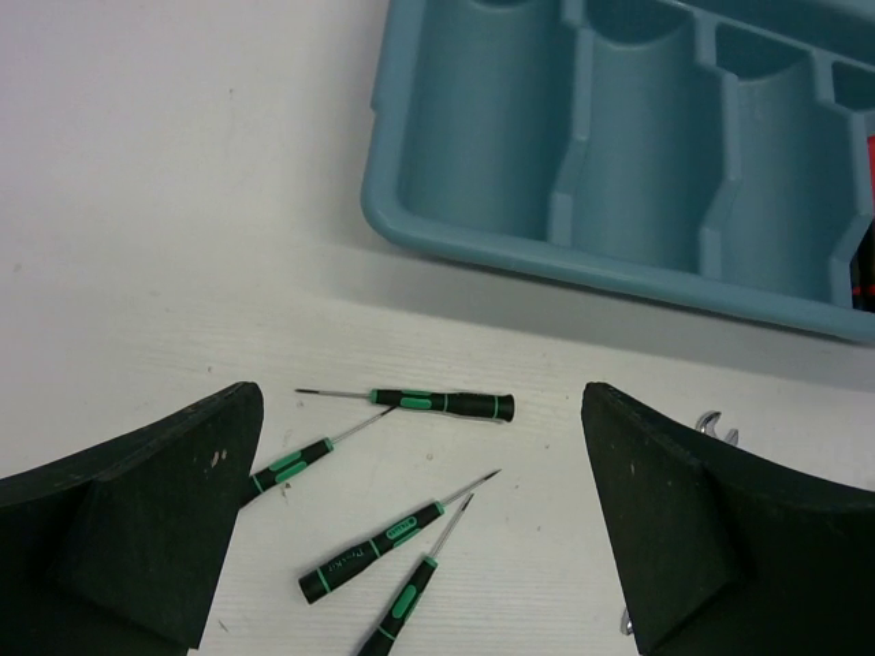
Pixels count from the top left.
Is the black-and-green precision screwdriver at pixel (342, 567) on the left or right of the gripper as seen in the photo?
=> Left, as far as I can tell.
